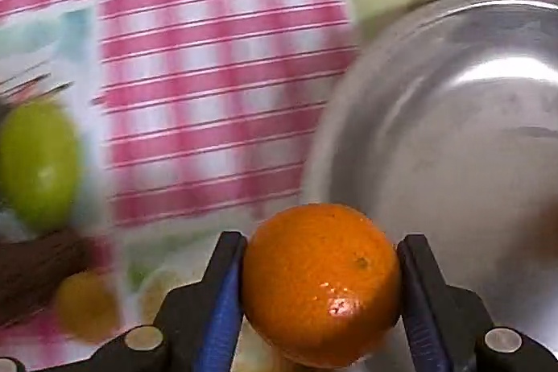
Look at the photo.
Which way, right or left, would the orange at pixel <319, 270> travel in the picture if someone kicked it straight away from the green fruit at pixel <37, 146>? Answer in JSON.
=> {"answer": "right"}
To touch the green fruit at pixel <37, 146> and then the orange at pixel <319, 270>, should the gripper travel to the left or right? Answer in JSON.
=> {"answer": "right"}
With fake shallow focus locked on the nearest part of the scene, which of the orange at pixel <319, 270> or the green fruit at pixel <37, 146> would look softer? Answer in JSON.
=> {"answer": "the green fruit"}
